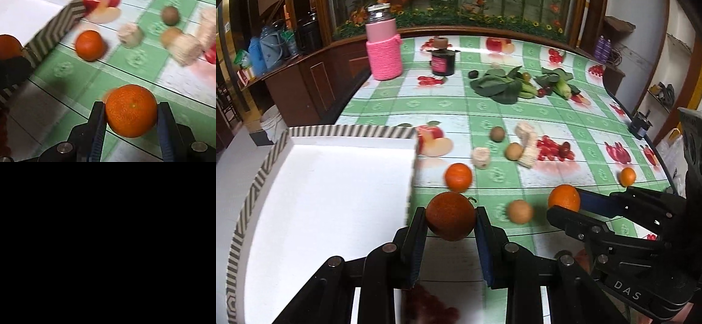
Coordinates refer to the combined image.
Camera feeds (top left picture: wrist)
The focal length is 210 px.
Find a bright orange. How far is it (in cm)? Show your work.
Position in the image: (131, 110)
Edge pixels: (106, 115), (157, 107)
Size in pixels = √((157 - 106)² + (115 - 107)²) = 52 px
Physical size ≈ 2.8 cm
Distance = focal length · physical size / size in pixels = 210 · 2.8 / 52 = 11.3 cm
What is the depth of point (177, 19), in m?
0.232
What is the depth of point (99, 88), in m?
0.201
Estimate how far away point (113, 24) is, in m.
0.257
